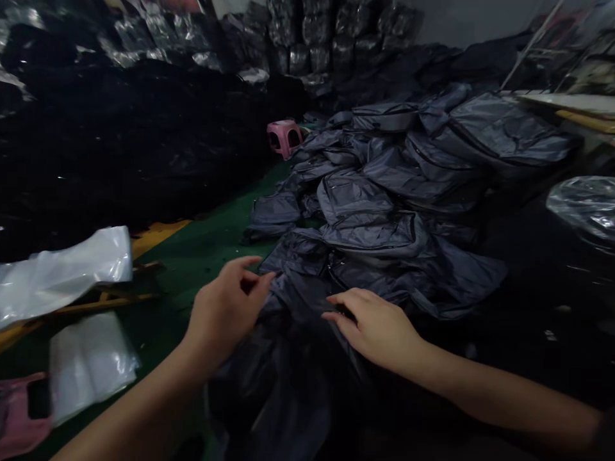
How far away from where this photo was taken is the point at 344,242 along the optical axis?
952mm

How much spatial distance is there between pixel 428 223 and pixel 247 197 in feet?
4.794

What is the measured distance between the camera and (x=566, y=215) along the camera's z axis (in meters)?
0.486

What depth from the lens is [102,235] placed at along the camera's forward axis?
1051mm

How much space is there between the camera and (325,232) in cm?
109.4

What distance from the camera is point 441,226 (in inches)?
35.86

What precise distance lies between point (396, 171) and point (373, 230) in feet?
1.439

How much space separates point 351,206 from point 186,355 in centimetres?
101.3

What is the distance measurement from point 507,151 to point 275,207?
125.5 cm

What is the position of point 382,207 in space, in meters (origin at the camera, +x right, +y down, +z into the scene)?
(0.385, -0.158, 1.012)

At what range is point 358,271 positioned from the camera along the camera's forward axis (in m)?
0.940

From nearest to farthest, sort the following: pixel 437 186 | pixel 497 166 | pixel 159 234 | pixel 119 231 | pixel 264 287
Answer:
pixel 264 287 < pixel 497 166 < pixel 437 186 < pixel 119 231 < pixel 159 234

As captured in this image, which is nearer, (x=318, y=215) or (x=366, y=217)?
(x=366, y=217)

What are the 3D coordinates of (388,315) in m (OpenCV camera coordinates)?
(0.090, 0.126, 0.218)

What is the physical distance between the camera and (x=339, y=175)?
120.2 centimetres

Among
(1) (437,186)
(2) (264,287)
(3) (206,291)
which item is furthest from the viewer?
(1) (437,186)

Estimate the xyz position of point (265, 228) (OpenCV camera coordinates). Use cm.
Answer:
(-26.4, -1.9, 131.0)

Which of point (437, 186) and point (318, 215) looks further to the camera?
point (318, 215)

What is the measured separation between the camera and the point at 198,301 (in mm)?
220

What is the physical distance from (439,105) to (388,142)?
297mm

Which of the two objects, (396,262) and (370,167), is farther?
(370,167)

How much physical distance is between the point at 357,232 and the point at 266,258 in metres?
0.524

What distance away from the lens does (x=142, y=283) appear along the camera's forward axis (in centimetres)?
116.1
